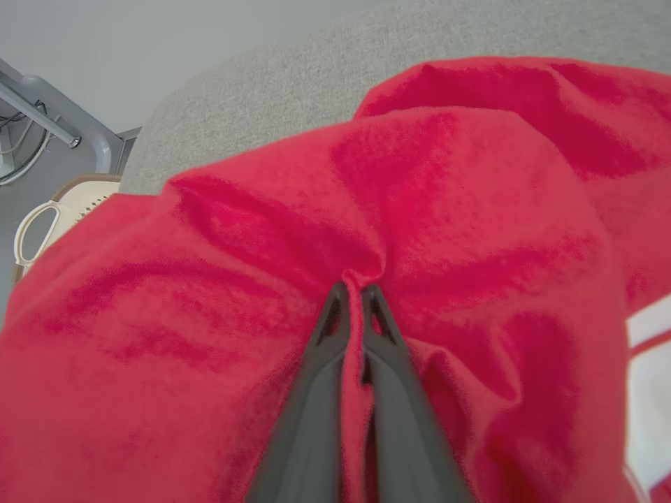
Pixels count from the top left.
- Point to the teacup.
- This photo doesn't show any teacup.
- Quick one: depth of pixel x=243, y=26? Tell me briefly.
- Looks like 20.6 inches.
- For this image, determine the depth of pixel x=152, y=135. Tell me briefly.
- Roughly 10.2 inches.
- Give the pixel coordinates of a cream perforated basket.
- x=39, y=223
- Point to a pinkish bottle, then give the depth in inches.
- This photo doesn't show any pinkish bottle.
